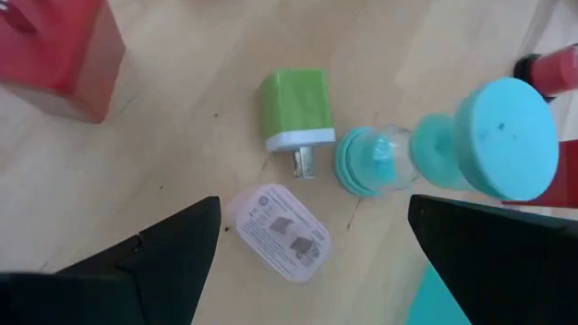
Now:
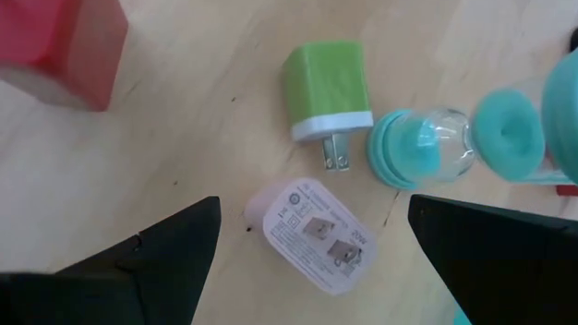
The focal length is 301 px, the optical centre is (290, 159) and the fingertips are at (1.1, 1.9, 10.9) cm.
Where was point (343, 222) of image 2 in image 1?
[304, 221]
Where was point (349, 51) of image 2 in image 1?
[315, 78]
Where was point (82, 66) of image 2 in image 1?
[87, 87]
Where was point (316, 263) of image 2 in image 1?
[280, 255]
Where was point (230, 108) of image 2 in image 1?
[212, 122]
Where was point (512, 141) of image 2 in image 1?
[445, 156]
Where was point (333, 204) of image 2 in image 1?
[296, 206]
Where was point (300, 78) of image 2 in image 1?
[273, 99]
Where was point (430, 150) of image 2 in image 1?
[385, 163]
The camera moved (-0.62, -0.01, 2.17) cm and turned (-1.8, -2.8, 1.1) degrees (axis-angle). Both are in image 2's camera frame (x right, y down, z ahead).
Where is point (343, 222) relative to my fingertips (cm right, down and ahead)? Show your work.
Match in image 1: (304, 221)
Lens distortion: small
Corrected for the turn = (304, 221) rotated by (1.8, 2.8, -1.1) degrees = (320, 211)
Shift in x = 320 - 343 = -23 px
Pixels from centre = 320 - 290 = 30 px
Depth = (focal length * move right - pixels from centre * move ahead) / shift = (301 * (-0.62) - 30 * 2.17) / (-23) = (-186.62 - 65.1) / (-23) = -251.72 / (-23) = 10.9 cm
Right of the camera = (x - centre x) * depth / focal length = (343 - 290) * 10.9 / 301 = 1.9 cm
Down from the camera = (y - centre y) * depth / focal length = (222 - 159) * 10.9 / 301 = 2.3 cm
Offset = (right, down, depth) - fingertips = (1.9, 2.3, 10.9) - (1.1, 1.9, 10.9) = (0.8, 0.4, 0.0) cm
If I closed now, would that point be between the fingertips? yes
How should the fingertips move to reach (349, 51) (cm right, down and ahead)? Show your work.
Match in image 1: (315, 78)
Lens distortion: small
Corrected for the turn = (315, 78) rotated by (1.8, 2.8, -1.1) degrees = (329, 67)
Shift in x = 329 - 349 = -20 px
Pixels from centre = 329 - 290 = 39 px
Depth = (focal length * move right - pixels from centre * move ahead) / shift = (301 * (-0.62) - 39 * 2.17) / (-20) = (-186.62 - 84.63) / (-20) = -271.25 / (-20) = 13.6 cm
Right of the camera = (x - centre x) * depth / focal length = (349 - 290) * 13.6 / 301 = 2.7 cm
Down from the camera = (y - centre y) * depth / focal length = (51 - 159) * 13.6 / 301 = -4.9 cm
Offset = (right, down, depth) - fingertips = (2.7, -4.9, 13.6) - (1.1, 1.9, 10.9) = (1.6, -6.8, 2.7) cm
If I closed now, would that point be between the fingertips? no
